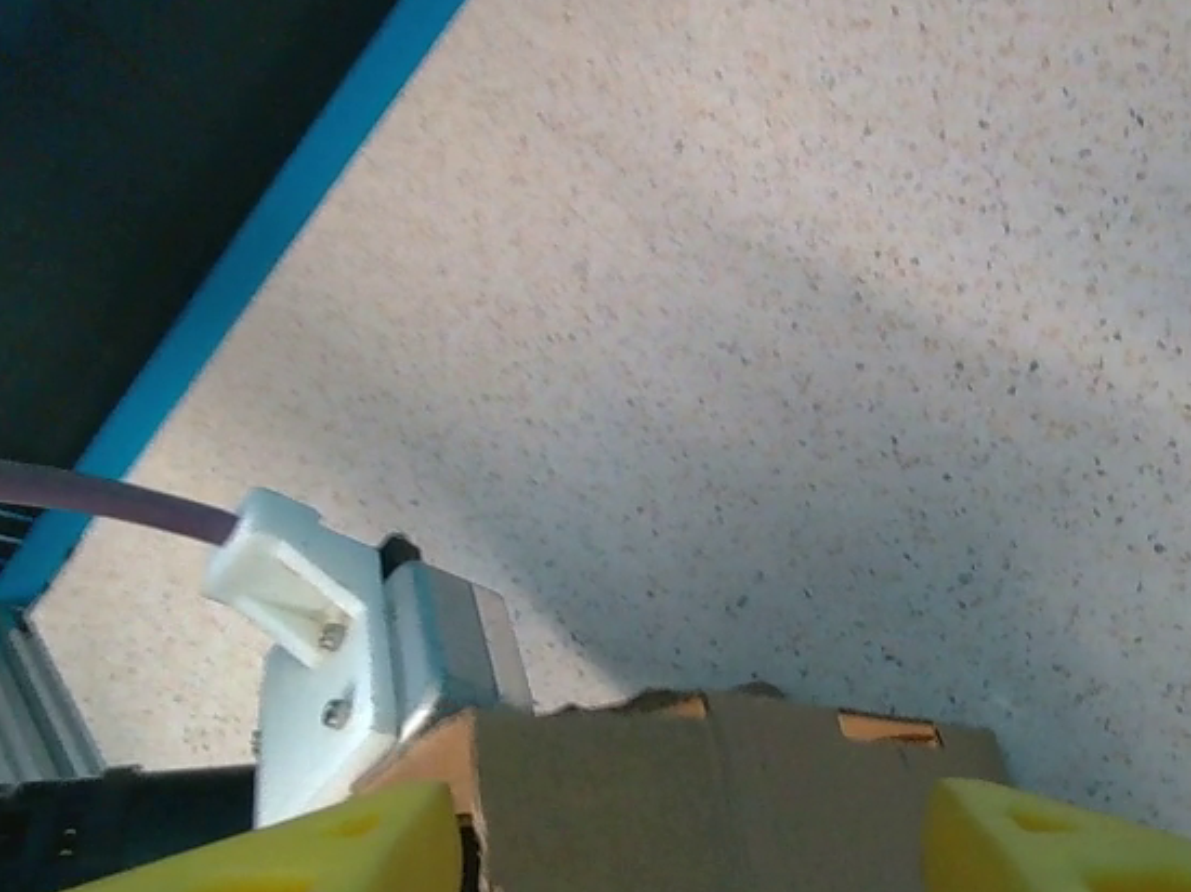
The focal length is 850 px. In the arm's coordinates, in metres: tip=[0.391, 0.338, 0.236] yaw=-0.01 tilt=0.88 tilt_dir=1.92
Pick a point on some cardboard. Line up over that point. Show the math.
Cardboard: at (657, 858)
Spot straight below the gripper: (951, 816)
Gap right in the image ≈ -0.027 m
Gap up in the image ≈ -0.006 m
Image right, in the arm's axes = (cos(yaw), sin(yaw)) = (cos(-0.01), sin(-0.01)) = (1.000, -0.010)
Image up, in the arm's axes = (-sin(yaw), cos(yaw)) = (0.010, 1.000)
Move = gap right × image right + gap up × image up = -0.027 × (1.000, -0.010) + (-0.006) × (0.010, 1.000) = (-0.027, -0.006) m
Target = tip + move = (0.391, 0.338) + (-0.027, -0.006) = (0.364, 0.332) m
Length of the move = √((-0.027)² + (-0.006)²) = 0.028 m
Lined up already (within 0.02 m)? 0.028 ≥ 0.02, so no
